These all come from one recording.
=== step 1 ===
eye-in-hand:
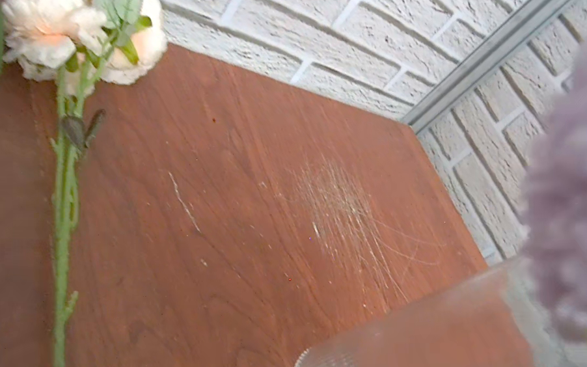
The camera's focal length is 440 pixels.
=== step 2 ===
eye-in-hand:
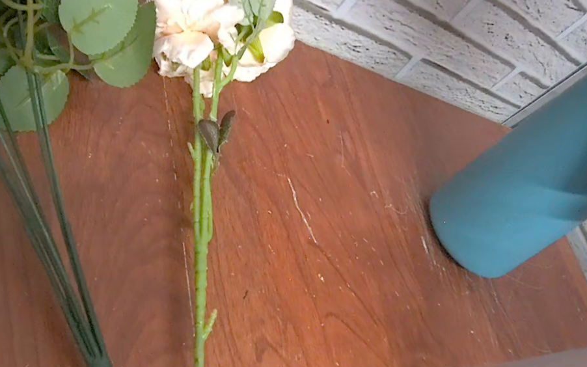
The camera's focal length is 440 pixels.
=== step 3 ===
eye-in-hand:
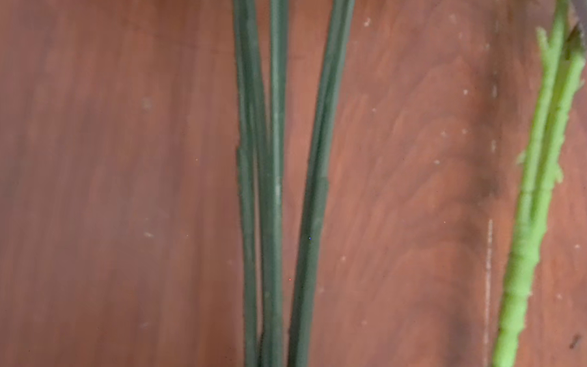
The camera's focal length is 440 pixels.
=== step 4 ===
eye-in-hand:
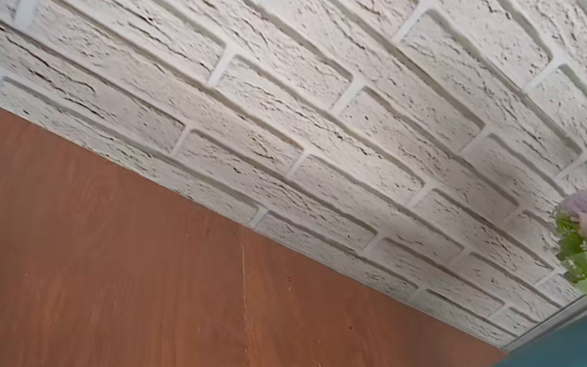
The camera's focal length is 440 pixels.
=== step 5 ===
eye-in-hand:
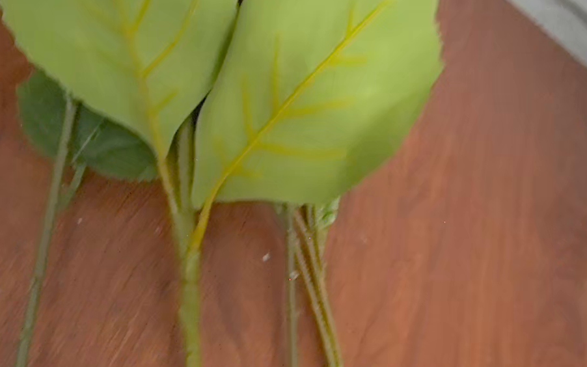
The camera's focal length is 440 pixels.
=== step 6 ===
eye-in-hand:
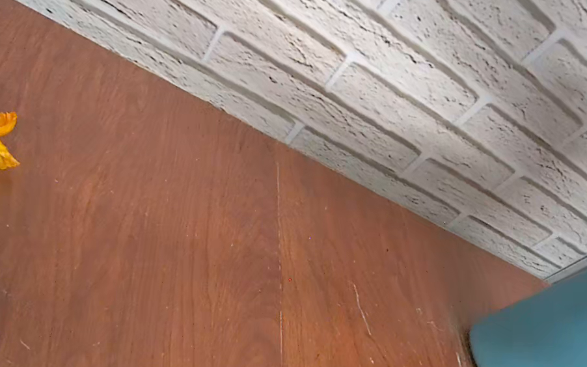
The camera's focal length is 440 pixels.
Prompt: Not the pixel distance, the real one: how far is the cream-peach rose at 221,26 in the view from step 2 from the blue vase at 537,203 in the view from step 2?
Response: About 10.9 in

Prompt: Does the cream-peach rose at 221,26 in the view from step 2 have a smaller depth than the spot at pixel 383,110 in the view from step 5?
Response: No

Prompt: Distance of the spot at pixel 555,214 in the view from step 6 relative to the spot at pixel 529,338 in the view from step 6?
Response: About 12.4 in

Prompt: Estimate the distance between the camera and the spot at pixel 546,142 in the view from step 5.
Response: About 15.0 in

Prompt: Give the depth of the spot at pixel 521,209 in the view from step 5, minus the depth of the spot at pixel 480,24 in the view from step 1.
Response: -13.8 in

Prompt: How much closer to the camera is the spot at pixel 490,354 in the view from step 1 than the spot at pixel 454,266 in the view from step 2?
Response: 7.7 in

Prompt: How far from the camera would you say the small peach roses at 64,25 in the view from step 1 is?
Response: About 11.7 in

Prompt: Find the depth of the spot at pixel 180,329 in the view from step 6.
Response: About 12.1 in

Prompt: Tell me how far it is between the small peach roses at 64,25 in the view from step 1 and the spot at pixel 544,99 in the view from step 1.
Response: About 25.4 in

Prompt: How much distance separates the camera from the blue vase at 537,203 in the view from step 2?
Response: About 14.4 in

